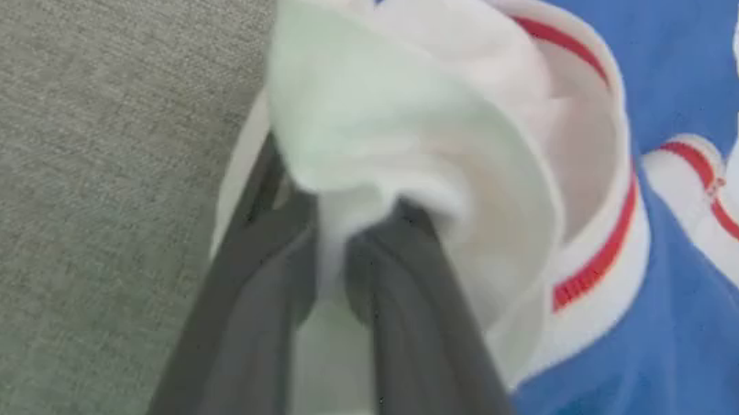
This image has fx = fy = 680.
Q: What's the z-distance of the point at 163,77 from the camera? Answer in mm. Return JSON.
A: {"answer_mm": 136}
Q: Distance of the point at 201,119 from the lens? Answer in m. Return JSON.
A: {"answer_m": 0.138}
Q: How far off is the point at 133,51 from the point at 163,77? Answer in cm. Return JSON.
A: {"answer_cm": 0.8}
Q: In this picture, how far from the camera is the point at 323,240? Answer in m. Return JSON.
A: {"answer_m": 0.085}
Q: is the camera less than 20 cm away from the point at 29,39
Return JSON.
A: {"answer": true}
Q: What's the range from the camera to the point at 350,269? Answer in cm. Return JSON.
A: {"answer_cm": 8.7}
